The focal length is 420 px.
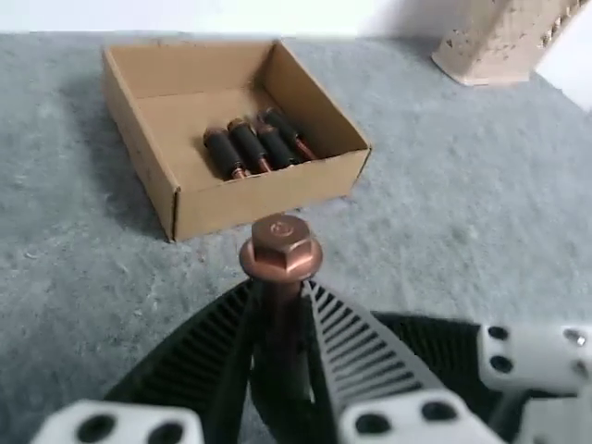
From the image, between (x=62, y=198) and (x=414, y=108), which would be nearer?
(x=62, y=198)

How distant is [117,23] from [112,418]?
42.5 cm

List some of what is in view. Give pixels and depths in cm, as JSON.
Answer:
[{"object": "copper hex-head bolt", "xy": [279, 248], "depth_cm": 10.0}, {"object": "box", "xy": [268, 199], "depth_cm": 28.8}]

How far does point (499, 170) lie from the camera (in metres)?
0.424

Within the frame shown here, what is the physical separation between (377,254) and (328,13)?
342mm

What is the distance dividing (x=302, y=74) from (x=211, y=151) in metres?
0.103

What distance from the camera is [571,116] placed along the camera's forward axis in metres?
0.557

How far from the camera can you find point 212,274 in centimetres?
26.2

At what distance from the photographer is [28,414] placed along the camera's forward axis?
19.0 cm

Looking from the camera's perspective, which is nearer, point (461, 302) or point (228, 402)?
point (228, 402)

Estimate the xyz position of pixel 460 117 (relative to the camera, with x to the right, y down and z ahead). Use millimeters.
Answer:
(187, -118, 477)

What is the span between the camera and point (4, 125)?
298 mm

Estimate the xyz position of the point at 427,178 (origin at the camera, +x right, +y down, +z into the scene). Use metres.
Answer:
(0.121, -0.039, 0.384)

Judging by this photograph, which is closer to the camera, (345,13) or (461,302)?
(461,302)

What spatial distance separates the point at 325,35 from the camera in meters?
0.526

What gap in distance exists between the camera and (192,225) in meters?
0.263

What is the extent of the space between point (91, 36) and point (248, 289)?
0.381 meters

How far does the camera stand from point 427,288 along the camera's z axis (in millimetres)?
294
